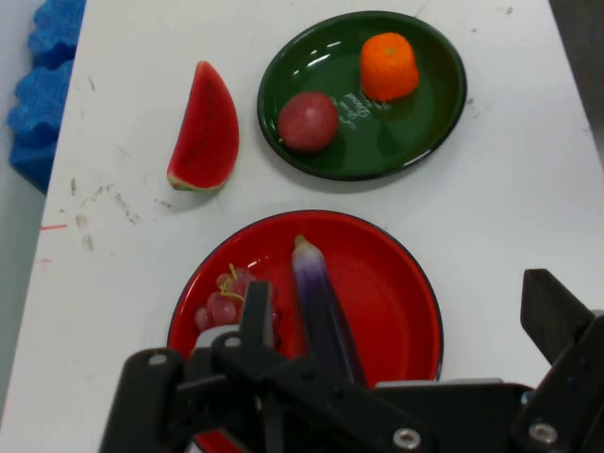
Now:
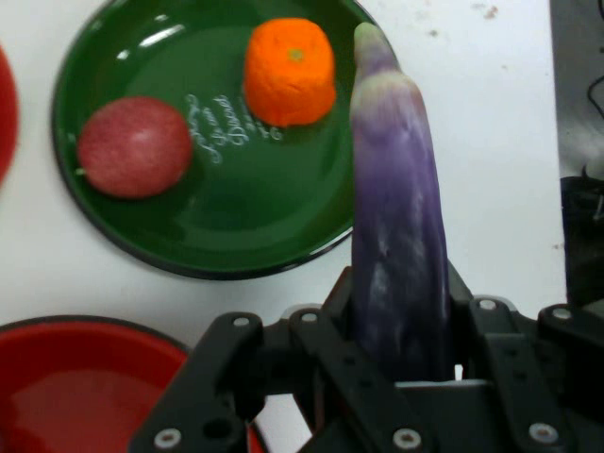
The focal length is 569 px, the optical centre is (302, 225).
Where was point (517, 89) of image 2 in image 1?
[535, 49]
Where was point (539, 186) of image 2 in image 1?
[562, 99]
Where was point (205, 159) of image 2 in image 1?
[346, 128]
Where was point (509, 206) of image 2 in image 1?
[544, 114]
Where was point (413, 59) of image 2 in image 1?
[463, 48]
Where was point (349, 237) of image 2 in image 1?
[443, 151]
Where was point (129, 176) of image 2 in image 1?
[309, 132]
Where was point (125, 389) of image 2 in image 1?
[325, 251]
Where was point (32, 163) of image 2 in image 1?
[249, 151]
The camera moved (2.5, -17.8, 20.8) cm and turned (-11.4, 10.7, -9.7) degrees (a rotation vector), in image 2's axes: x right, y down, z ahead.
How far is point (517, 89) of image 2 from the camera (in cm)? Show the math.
In image 1: (535, 49)
Lens distortion: small
Corrected for the turn = (535, 49) rotated by (11.4, -10.7, 9.7) degrees = (467, -33)
Disparity in y = -33 − 89 = -122 px
Pixels from centre = -33 − 225 = -258 px
Depth = (focal length × move down − pixels from centre × move ahead) / disparity = (569 × (-17.8) − (-258) × 20.8) / (-122) = (-10128.2 − (-5366.4)) / (-122) = -4761.8 / (-122) = 39.0 cm
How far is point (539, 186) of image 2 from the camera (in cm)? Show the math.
In image 1: (562, 99)
Lens distortion: small
Corrected for the turn = (562, 99) rotated by (11.4, -10.7, 9.7) degrees = (480, 25)
Disparity in y = 25 − 186 = -161 px
Pixels from centre = 25 − 225 = -200 px
Depth = (focal length × move down − pixels from centre × move ahead) / disparity = (569 × (-17.8) − (-200) × 20.8) / (-161) = (-10128.2 − (-4160)) / (-161) = -5968.2 / (-161) = 37.1 cm
